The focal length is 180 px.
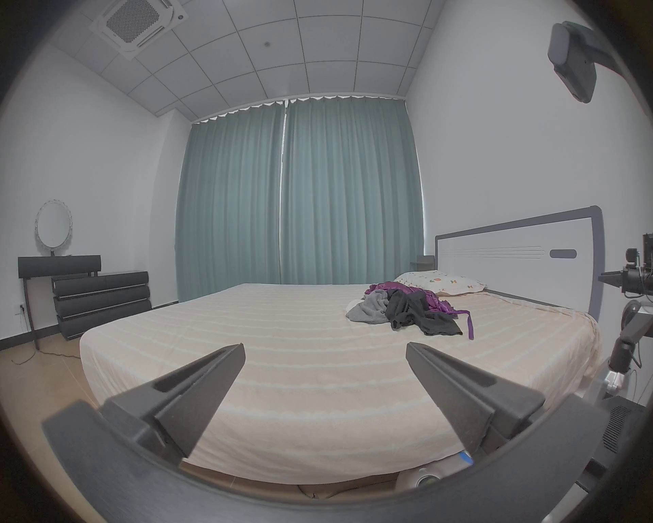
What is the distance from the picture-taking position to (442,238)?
149.3 centimetres

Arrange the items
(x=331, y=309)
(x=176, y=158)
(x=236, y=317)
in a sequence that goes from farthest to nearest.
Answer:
(x=176, y=158) > (x=331, y=309) > (x=236, y=317)

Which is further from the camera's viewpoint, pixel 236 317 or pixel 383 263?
pixel 383 263

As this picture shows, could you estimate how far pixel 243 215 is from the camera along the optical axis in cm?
200.1

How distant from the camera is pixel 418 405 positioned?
9.65 inches

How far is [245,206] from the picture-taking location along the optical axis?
1996 millimetres

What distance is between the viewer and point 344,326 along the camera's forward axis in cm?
64.4

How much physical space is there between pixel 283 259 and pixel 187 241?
1460mm

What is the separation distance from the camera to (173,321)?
58.4 cm

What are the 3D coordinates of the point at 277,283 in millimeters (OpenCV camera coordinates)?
(-563, 247, 2005)

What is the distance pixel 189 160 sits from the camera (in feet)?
6.58

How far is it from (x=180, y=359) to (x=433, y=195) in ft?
7.29

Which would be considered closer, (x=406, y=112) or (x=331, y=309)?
(x=331, y=309)

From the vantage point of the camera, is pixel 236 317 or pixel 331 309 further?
pixel 331 309

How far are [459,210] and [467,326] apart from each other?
113.9 centimetres

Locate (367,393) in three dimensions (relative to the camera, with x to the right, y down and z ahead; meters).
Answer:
(0.084, 0.261, 0.297)

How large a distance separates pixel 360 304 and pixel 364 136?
6.947ft

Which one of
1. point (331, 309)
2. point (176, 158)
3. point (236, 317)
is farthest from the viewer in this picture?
point (176, 158)

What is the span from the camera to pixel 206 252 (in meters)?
2.05

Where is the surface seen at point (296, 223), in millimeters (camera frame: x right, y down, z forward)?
(-335, -436, 1974)

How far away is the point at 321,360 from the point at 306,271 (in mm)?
1587

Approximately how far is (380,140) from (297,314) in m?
2.22

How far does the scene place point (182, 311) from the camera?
73.3cm
